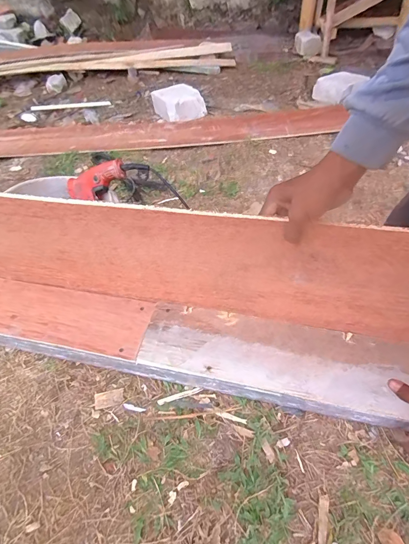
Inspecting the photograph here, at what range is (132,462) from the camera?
51.2 cm

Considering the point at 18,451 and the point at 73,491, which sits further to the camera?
the point at 18,451

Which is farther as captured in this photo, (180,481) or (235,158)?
(235,158)

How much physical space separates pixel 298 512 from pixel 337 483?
77mm

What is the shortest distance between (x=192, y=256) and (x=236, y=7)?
2587 millimetres

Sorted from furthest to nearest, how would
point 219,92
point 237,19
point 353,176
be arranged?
1. point 237,19
2. point 219,92
3. point 353,176

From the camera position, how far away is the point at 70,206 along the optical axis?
0.470 m

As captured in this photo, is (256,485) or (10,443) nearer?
(256,485)

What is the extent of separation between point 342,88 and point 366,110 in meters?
1.596

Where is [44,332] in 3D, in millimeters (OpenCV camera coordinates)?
(-317, 121, 620)

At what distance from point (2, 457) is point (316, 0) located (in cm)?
277.5

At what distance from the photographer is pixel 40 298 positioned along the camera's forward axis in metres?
0.673

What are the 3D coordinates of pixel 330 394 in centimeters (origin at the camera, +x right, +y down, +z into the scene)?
(20.2, 19.6, 48.8)

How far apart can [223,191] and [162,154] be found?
0.417m

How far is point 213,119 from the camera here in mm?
1482

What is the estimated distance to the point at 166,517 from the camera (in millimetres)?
457

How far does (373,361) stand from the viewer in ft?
1.691

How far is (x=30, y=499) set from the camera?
0.488 metres

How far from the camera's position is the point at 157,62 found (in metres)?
2.159

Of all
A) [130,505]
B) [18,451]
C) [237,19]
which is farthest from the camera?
[237,19]

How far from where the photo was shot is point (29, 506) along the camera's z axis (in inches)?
18.95

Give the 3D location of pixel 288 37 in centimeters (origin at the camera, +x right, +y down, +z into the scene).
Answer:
(60.2, -167.9, 226.8)

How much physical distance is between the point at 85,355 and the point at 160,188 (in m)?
0.664
